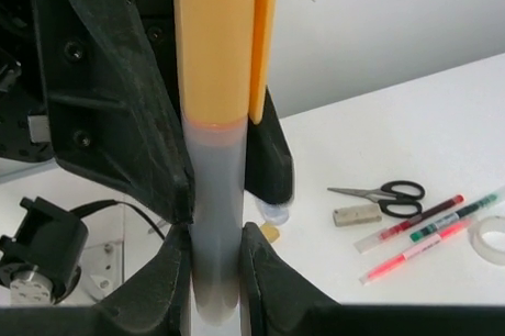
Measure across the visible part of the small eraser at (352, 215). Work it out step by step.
True size ≈ 5.4 cm
Edge pixels: (334, 218), (380, 211)
Size in pixels = √((380 − 334)² + (218 − 211)²) = 47 px
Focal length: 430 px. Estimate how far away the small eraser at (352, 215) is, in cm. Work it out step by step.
Depth = focal length × true size / size in pixels = 430 × 5.4 / 47 = 49.4 cm
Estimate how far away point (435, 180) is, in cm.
53.5
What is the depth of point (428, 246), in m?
0.47
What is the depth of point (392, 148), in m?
0.59
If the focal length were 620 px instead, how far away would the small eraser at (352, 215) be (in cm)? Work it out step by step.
Depth = focal length × true size / size in pixels = 620 × 5.4 / 47 = 71.2 cm
